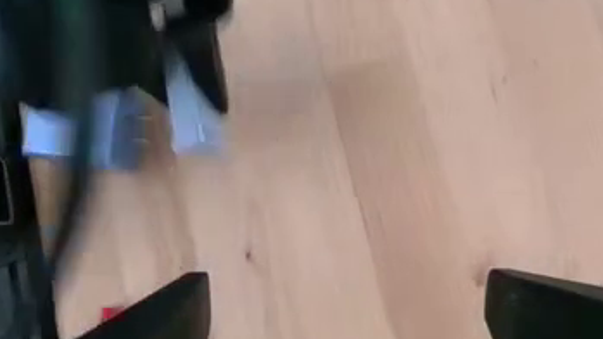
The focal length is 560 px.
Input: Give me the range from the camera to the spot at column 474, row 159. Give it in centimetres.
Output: ~29.0 cm
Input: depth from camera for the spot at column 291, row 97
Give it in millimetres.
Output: ~316 mm
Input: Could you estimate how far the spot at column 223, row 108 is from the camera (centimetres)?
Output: ~28.1 cm
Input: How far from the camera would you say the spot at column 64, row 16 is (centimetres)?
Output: ~16.5 cm
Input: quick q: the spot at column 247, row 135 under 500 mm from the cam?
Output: yes
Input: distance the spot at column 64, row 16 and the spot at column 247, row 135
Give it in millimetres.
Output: ~159 mm
